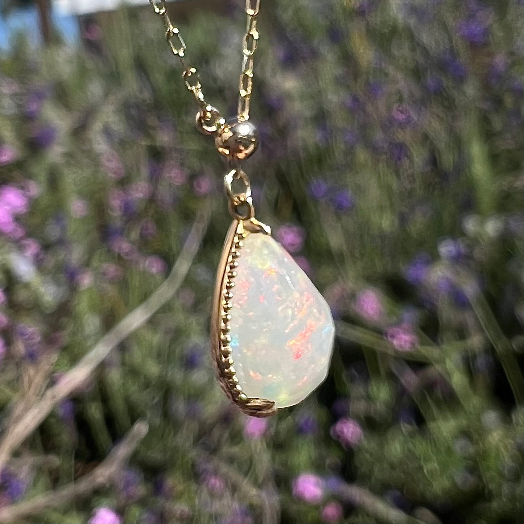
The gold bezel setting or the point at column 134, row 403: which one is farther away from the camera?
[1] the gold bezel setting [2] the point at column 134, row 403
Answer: 2
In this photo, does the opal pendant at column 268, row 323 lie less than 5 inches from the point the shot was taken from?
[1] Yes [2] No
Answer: 1
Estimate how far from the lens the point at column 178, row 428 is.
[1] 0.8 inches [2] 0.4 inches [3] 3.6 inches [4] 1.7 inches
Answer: 3
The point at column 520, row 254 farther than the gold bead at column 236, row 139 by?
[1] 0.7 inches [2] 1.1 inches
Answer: 2
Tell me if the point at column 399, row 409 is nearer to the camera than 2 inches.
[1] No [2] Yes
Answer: 1
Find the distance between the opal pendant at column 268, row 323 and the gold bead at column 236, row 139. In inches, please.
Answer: 0.5 inches
